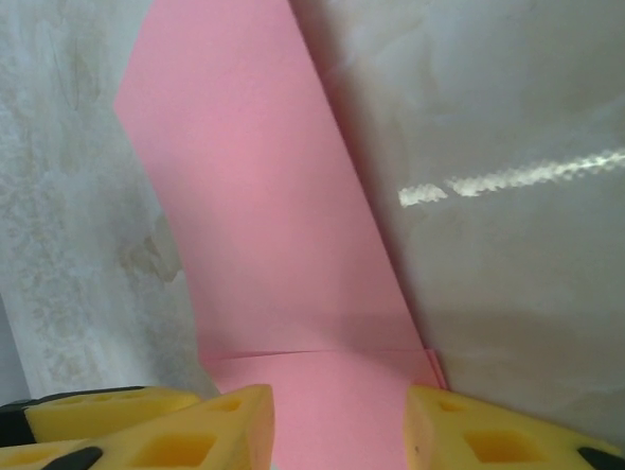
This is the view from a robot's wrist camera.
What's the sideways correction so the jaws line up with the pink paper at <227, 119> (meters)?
0.03 meters to the left
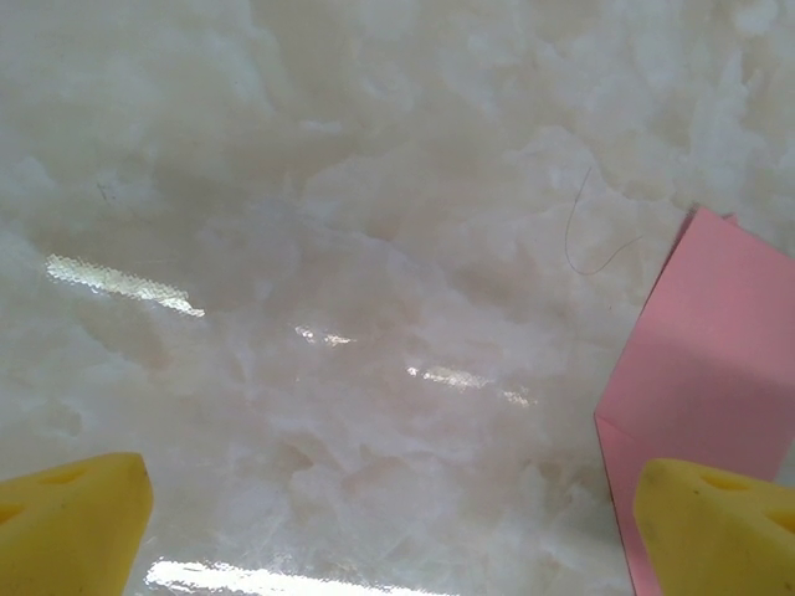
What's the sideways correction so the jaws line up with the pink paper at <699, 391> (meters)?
0.13 meters to the right
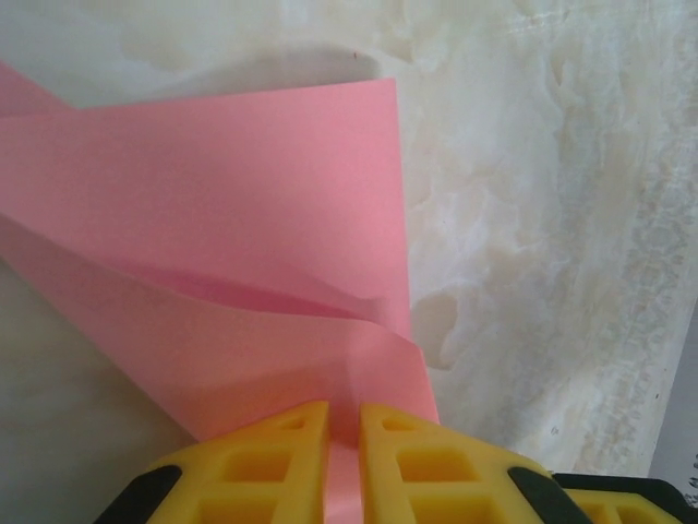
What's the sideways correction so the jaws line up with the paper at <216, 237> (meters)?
0.02 meters to the left
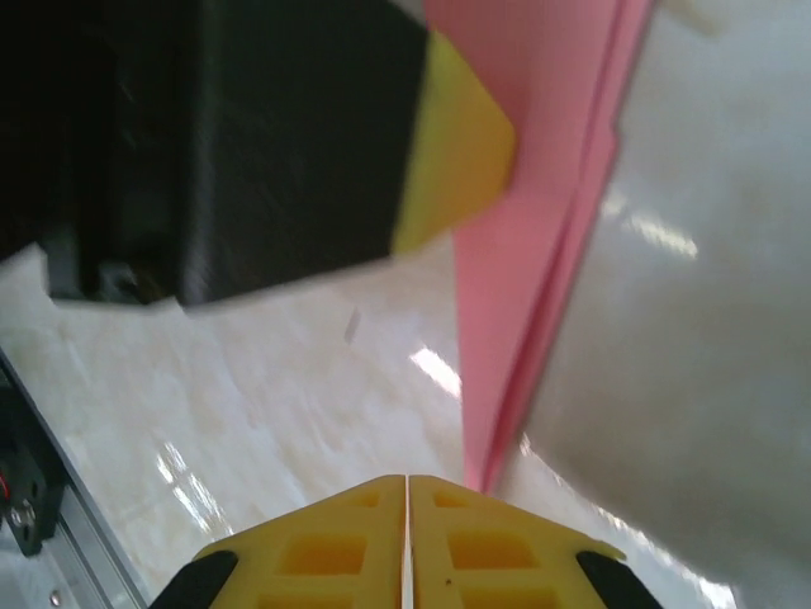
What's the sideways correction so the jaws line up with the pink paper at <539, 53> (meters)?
0.03 meters to the right
